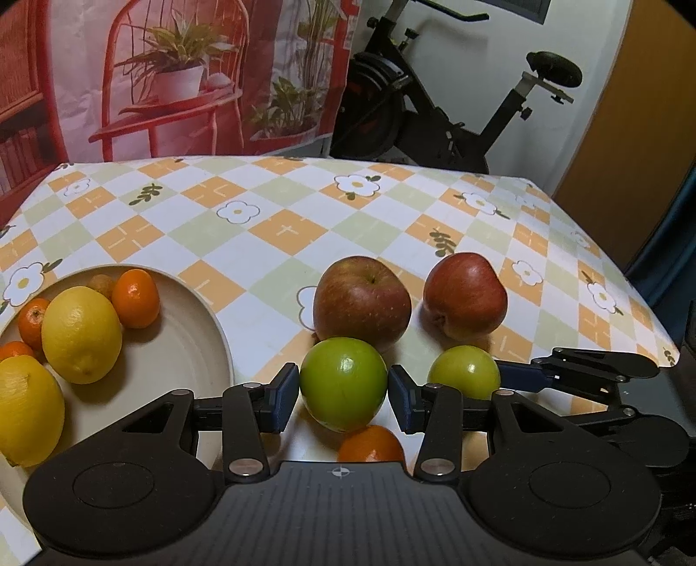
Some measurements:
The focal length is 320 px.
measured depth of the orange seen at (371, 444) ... 141 mm.
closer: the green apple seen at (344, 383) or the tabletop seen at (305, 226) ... The green apple.
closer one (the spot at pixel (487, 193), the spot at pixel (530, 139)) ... The spot at pixel (487, 193).
